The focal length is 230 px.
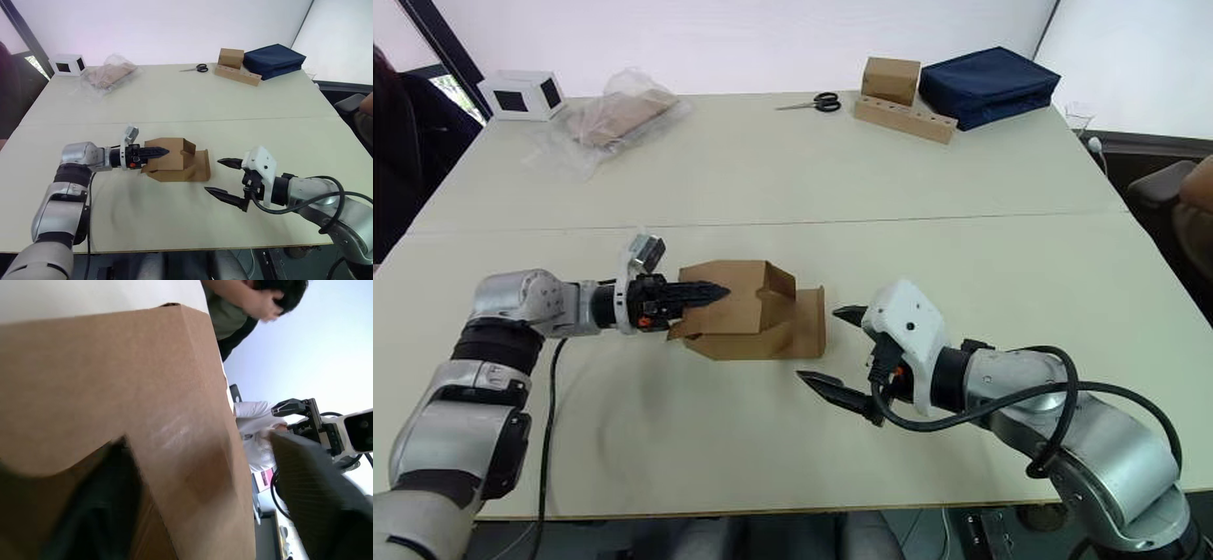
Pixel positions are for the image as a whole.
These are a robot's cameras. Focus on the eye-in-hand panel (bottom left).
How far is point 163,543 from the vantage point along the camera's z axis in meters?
0.08

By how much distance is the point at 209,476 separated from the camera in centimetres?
9.8

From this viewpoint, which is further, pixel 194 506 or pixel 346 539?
pixel 194 506

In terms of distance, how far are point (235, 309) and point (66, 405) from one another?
993 mm

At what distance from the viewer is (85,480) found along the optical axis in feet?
0.21

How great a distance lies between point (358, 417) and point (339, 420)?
1.9cm

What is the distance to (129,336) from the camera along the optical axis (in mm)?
78

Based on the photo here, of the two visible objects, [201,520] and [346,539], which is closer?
[346,539]

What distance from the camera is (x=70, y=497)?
6.3 centimetres

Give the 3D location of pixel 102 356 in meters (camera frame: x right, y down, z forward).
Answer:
(-0.027, -0.020, 0.072)

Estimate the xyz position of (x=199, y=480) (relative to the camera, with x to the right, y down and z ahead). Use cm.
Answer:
(0.5, 2.5, 9.4)

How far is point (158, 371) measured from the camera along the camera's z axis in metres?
0.09

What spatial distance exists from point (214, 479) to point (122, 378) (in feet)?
0.19

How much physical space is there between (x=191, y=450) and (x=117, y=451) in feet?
0.11

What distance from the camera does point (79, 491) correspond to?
6.2 centimetres

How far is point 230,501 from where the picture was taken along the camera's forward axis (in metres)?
0.11

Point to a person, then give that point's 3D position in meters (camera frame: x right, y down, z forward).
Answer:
[251,297], at (0.250, -0.468, 0.877)
